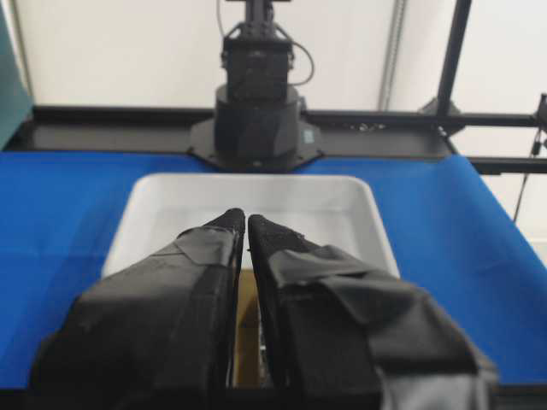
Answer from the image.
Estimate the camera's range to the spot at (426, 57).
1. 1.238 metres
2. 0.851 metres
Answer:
1
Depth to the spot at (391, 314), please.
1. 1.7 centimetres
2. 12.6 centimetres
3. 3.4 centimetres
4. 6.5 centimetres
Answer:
4
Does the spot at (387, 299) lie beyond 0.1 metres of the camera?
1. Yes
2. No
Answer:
2
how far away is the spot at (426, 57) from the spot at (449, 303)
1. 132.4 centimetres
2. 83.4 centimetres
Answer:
2
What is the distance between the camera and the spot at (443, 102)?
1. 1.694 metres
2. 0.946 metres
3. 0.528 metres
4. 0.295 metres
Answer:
2
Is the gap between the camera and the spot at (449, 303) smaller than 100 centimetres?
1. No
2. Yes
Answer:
2
